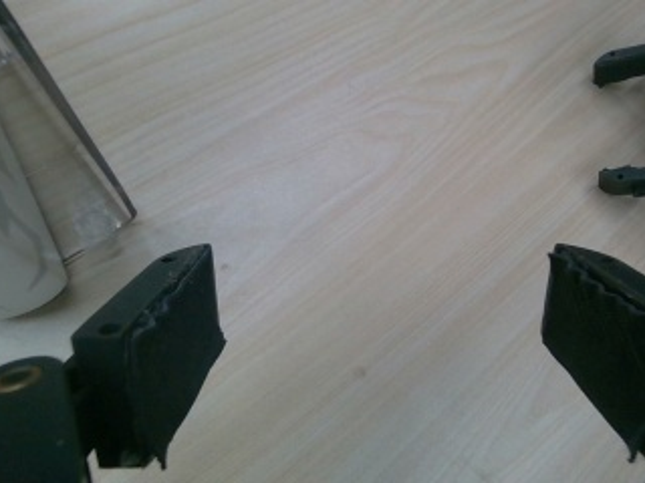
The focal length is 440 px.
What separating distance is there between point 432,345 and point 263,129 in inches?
5.77

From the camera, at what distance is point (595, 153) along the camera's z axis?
0.933 feet

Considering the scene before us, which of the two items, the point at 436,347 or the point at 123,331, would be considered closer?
the point at 123,331

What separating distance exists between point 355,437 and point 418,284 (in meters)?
0.084

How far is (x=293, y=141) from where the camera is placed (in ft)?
0.787

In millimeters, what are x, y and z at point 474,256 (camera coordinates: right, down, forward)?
(87, 9, 247)

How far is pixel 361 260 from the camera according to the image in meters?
0.232

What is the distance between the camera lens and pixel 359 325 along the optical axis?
8.80 inches

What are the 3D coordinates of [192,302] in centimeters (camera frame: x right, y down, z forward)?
(-2.5, 1.2, 8.6)

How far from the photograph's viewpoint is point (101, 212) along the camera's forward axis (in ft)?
0.687

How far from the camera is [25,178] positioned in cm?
20.1

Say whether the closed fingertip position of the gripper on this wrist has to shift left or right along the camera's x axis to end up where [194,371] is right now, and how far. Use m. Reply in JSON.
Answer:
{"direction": "left", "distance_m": 0.039}

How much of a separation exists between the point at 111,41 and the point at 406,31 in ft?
0.560

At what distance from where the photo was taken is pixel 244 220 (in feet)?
0.734

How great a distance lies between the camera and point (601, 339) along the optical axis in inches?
3.00

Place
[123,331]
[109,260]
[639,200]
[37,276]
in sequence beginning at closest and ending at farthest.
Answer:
[123,331] < [37,276] < [109,260] < [639,200]

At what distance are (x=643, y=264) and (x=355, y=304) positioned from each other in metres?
0.196

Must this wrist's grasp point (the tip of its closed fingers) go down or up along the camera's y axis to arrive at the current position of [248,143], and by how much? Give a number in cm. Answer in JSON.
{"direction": "up", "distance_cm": 5.9}

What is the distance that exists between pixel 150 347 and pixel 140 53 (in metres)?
0.213

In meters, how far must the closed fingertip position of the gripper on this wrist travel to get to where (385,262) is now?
0.123

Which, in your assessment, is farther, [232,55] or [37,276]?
[232,55]

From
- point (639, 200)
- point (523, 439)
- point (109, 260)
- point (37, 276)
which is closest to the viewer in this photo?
point (37, 276)

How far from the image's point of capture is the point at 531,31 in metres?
0.297

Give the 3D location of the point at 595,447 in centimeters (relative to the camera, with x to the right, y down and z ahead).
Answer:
(15.1, 11.5, 23.5)

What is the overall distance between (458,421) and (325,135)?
16.9cm

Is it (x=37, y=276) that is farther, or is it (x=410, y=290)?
(x=410, y=290)

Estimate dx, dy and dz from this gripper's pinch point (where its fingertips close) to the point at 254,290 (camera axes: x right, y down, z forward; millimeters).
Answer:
(-47, 17, 104)
